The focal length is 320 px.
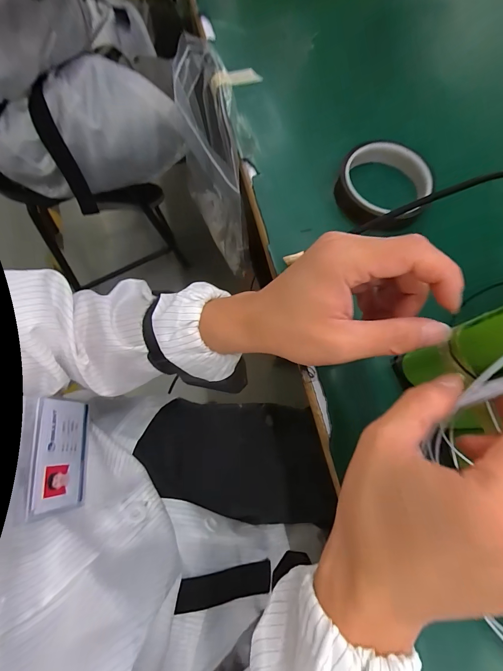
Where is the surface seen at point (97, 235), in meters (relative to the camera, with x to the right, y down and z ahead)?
(-0.482, -0.313, 1.007)

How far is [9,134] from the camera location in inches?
19.60

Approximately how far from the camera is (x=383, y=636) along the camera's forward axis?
0.152 metres

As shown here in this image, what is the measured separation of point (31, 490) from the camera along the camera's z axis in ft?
0.853

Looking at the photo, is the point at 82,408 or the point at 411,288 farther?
the point at 82,408

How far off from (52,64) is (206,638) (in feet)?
2.434

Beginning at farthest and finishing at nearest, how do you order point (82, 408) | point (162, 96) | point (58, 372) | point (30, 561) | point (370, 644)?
point (162, 96)
point (82, 408)
point (58, 372)
point (30, 561)
point (370, 644)

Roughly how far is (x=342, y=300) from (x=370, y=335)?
1.02 inches

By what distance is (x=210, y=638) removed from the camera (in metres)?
0.340

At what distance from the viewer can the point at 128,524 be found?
298 mm

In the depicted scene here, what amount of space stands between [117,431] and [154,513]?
0.364ft

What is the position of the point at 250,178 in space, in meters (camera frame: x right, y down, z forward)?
(-0.001, -0.161, 0.330)

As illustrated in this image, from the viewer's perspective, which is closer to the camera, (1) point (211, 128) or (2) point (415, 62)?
(1) point (211, 128)

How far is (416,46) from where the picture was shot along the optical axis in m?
0.534

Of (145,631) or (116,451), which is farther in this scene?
(116,451)

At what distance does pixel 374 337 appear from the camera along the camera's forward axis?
18.5 centimetres

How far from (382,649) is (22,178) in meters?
0.772

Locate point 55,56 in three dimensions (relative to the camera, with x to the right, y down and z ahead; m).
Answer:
(-0.270, -0.383, 0.442)

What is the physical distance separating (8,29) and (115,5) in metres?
0.375

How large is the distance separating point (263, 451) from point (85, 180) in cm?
58.3

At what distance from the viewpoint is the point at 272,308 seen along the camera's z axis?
207 mm

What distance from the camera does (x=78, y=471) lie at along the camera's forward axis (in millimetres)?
311

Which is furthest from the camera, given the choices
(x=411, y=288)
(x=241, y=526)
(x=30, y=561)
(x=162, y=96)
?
(x=162, y=96)
